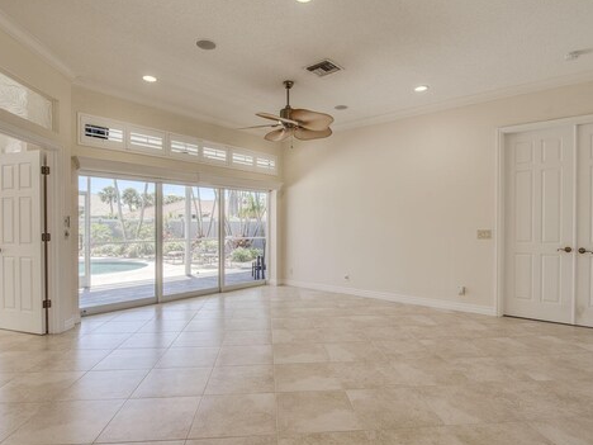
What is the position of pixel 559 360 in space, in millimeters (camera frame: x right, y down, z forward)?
(2563, 1347, 3314)

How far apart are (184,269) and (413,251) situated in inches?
158

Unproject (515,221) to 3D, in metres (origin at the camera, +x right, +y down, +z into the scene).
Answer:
(3.11, -0.02, 4.83)

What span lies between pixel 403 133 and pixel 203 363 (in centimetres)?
462

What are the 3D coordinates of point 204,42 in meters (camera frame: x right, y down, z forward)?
(-0.95, -1.86, 3.49)

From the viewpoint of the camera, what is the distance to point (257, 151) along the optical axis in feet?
22.6

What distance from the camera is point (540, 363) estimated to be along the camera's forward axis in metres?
3.25

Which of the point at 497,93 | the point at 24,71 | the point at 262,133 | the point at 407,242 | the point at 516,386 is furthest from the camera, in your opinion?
the point at 262,133

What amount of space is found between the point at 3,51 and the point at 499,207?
609 centimetres

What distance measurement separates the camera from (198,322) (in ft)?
14.8

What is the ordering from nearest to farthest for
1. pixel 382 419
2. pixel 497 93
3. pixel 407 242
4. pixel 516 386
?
pixel 382 419, pixel 516 386, pixel 497 93, pixel 407 242

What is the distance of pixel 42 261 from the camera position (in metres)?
4.07

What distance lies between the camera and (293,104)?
17.3 feet

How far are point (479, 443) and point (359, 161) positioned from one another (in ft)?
15.8

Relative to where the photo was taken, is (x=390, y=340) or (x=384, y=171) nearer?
(x=390, y=340)

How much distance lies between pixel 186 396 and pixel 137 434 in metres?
0.50

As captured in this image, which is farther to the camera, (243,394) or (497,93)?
(497,93)

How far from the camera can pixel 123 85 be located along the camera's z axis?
463 centimetres

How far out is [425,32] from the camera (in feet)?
11.0

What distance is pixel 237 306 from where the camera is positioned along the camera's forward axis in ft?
17.8

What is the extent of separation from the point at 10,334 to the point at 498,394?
5291mm

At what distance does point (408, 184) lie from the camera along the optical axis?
5638 mm

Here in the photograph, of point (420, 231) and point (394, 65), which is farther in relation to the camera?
point (420, 231)
